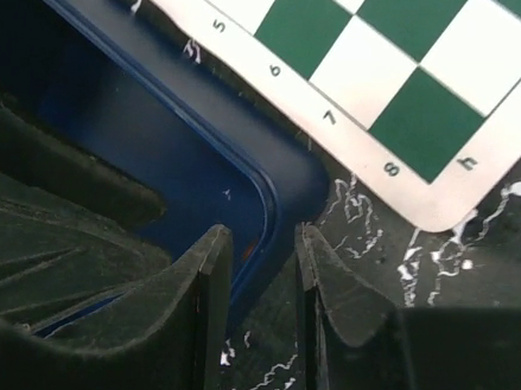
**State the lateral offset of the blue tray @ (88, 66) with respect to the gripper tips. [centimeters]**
10.6 left

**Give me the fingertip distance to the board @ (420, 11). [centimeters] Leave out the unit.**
12.9

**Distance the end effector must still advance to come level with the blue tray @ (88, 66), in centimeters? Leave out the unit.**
16.0

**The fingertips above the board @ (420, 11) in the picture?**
no

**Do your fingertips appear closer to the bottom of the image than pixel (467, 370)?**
no

